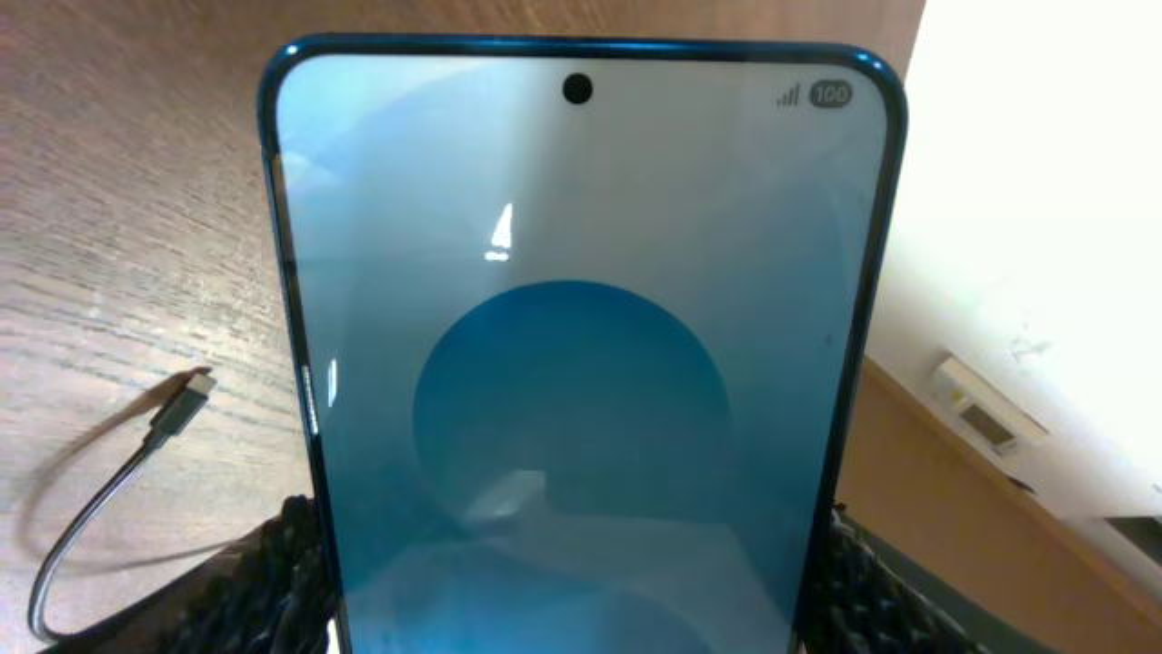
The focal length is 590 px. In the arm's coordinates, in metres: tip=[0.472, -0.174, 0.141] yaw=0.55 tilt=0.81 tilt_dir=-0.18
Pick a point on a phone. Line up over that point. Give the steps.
Phone: pixel (583, 211)
Spot straight below the gripper: (576, 536)
Error right in the picture ≈ 0.017 m
Error up in the picture ≈ 0.046 m
Picture right, in the arm's axes = (cos(yaw), sin(yaw)) = (cos(0.55), sin(0.55)) = (0.853, 0.523)
Picture up, in the arm's axes = (-sin(yaw), cos(yaw)) = (-0.523, 0.853)
Move = error right × picture right + error up × picture up = 0.017 × (0.853, 0.523) + 0.046 × (-0.523, 0.853) = (-0.010, 0.048) m
New position = tip + move = (0.472, -0.174) + (-0.010, 0.048) = (0.462, -0.126) m
Length of the move = √((-0.010)² + 0.048²) = 0.049 m
Lined up already (within 0.02 m)? 0.049 ≥ 0.02, so no
